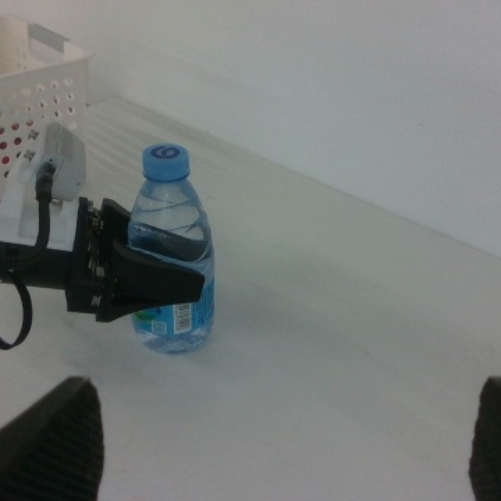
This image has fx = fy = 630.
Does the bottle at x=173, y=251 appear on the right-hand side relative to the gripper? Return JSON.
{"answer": false}
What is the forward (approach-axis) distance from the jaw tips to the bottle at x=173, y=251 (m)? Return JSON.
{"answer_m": 0.316}
